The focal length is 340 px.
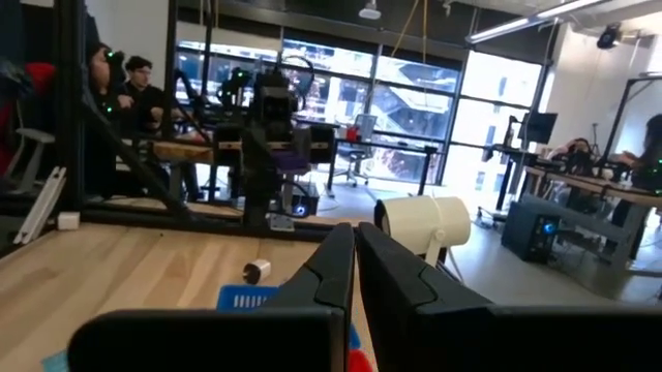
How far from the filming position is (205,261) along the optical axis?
0.585 meters

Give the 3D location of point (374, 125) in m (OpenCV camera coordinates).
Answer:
(0.592, -0.737, 4.339)

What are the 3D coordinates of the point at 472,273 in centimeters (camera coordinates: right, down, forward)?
(113.3, 71.5, 265.6)

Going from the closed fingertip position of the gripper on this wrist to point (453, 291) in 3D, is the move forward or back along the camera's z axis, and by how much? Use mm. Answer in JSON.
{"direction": "back", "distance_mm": 46}

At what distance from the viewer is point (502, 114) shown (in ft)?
14.736

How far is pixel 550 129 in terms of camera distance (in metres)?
3.414

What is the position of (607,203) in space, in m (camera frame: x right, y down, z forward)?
(2.411, 0.175, 2.886)

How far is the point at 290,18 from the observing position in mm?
3961

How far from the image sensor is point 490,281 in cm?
256.3

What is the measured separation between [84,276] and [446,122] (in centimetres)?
450.7

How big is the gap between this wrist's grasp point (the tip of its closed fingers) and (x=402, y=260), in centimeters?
3.2

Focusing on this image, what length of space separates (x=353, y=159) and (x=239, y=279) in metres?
3.831

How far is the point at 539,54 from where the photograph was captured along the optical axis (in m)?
4.352

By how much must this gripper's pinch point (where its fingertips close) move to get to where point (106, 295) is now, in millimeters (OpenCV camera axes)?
(-312, 133, 343)

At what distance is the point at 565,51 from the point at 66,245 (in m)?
5.162

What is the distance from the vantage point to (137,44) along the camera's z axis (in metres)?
3.251

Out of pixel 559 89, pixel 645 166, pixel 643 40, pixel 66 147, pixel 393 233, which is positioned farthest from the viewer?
pixel 559 89

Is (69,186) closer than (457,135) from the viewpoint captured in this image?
Yes

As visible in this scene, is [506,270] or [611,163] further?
[611,163]

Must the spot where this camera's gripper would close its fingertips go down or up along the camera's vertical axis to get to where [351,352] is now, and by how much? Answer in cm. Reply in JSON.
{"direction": "down", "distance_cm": 15.2}

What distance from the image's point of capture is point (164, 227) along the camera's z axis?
27.07 inches

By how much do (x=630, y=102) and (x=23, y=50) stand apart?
5.739m

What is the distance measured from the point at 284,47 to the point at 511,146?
9.303 feet

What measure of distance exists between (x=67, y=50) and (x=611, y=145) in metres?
4.477

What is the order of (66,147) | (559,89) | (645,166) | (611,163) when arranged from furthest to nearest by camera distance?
(559,89) → (611,163) → (645,166) → (66,147)

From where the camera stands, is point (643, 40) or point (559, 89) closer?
point (643, 40)

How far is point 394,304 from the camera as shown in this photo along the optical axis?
0.069 metres
